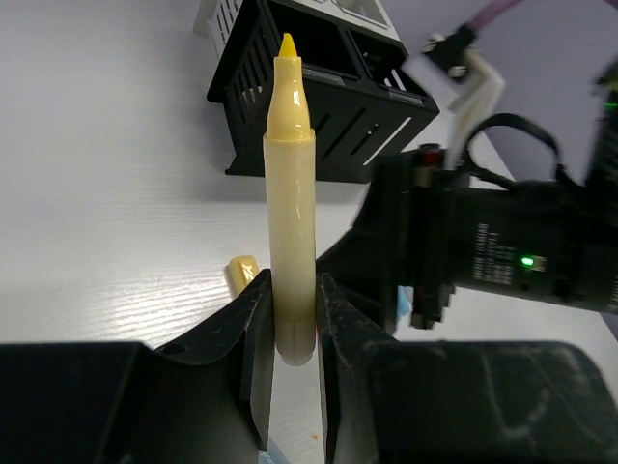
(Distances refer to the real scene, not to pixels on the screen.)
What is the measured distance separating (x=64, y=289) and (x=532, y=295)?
0.930 ft

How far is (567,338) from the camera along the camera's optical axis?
0.53m

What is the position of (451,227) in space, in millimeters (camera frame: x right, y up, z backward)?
(68, 5, -183)

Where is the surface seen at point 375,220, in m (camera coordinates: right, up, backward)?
(0.032, 0.008, -0.193)

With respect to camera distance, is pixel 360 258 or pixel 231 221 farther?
pixel 231 221

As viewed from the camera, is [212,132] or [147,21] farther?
[147,21]

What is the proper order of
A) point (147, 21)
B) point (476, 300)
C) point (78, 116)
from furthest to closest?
1. point (476, 300)
2. point (147, 21)
3. point (78, 116)

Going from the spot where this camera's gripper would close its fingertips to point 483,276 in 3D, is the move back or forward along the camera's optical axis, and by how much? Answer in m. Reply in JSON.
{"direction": "forward", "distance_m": 0.036}

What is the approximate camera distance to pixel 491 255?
0.18 metres

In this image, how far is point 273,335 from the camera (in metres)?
0.09

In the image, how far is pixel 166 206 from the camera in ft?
1.06

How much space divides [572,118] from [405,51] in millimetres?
462

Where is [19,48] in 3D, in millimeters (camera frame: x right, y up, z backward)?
(-252, 163, -324)

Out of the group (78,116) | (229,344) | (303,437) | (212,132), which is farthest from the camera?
(212,132)

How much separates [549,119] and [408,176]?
700 millimetres

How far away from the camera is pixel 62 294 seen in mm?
252

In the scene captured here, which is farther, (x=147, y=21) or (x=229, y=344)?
(x=147, y=21)

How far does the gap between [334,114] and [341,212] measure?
0.12 metres

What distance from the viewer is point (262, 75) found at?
0.32 metres

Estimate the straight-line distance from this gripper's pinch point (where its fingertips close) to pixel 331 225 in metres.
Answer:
0.26

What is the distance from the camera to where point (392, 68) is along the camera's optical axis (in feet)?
1.37

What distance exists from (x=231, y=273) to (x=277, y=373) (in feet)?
0.75

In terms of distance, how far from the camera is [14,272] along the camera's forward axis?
0.24 metres

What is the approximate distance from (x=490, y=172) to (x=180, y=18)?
423mm

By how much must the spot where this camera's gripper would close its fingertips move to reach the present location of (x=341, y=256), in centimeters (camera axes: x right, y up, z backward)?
(2.2, 0.6, -6.1)

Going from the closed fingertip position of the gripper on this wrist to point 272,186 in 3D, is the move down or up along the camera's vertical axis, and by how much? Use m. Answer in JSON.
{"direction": "up", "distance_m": 0.030}

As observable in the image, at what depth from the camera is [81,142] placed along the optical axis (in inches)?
12.25
